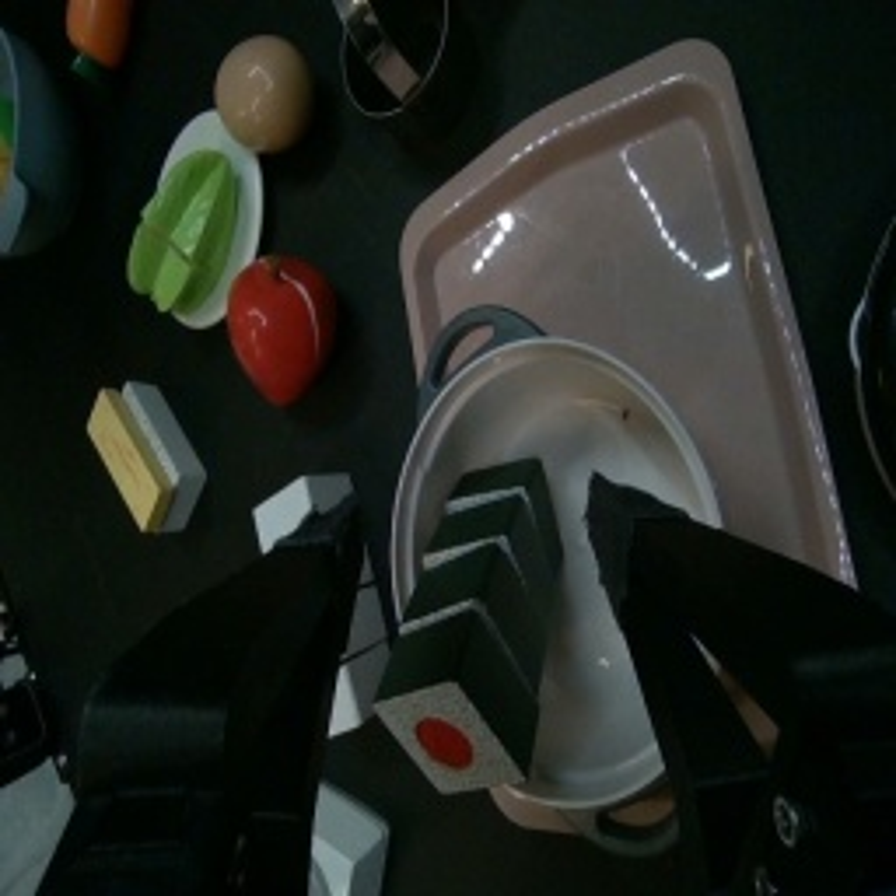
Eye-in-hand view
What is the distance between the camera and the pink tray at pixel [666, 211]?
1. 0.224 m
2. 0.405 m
1. 0.224 m
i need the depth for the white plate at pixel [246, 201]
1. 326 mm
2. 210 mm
1. 326 mm
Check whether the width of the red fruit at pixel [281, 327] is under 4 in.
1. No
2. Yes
2. Yes
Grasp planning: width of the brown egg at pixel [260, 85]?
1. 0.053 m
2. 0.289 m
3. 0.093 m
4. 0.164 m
1. 0.053 m
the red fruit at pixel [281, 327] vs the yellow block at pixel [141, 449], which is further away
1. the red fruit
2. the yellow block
2. the yellow block
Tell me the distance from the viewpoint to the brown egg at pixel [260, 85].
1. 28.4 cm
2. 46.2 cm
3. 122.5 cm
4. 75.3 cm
1. 28.4 cm
